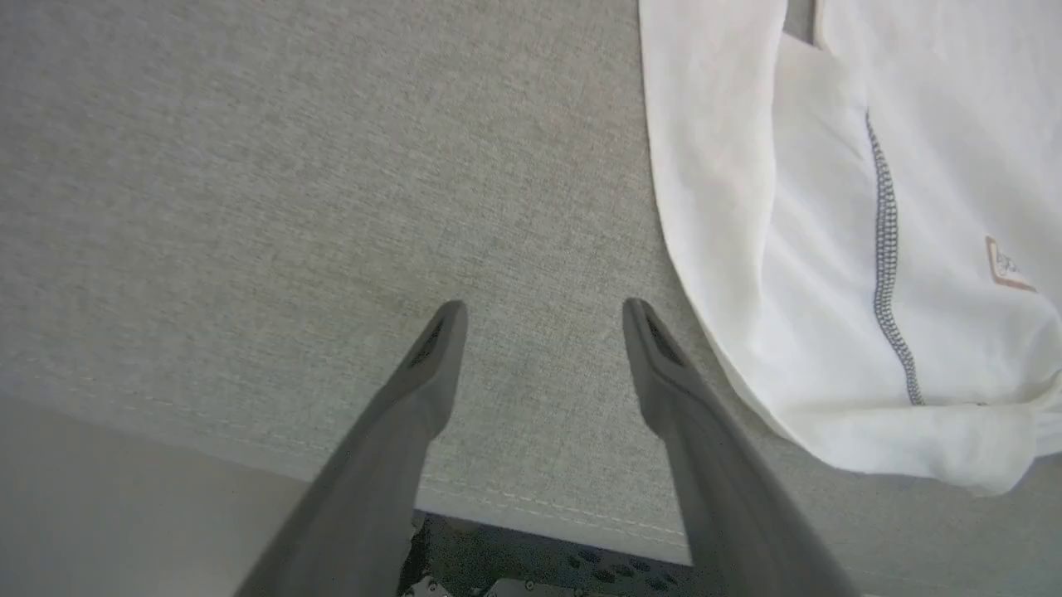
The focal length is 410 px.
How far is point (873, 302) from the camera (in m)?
0.172
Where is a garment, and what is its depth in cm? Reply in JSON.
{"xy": [839, 187], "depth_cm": 17.0}
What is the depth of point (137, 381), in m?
0.124
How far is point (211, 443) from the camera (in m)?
0.129
